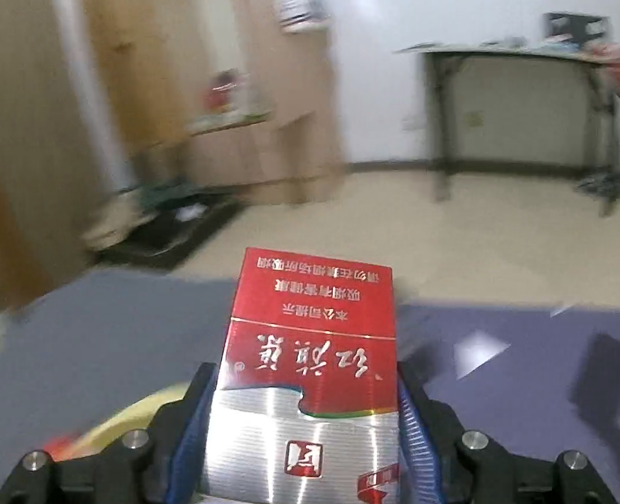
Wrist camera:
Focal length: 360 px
| range to the point at <490, 378> | 30.0cm |
| depth of the point at <568, 243> | 114.3cm |
| depth excess of the point at <211, 267> over the point at <357, 340> | 137.8cm |
| the point at <524, 313>/the point at <582, 149> closer to camera | The point at <524, 313> |
| the point at <490, 378> → the point at <211, 267> length | 133.3cm |
| the point at <129, 2> z distance from camera | 144.4cm |
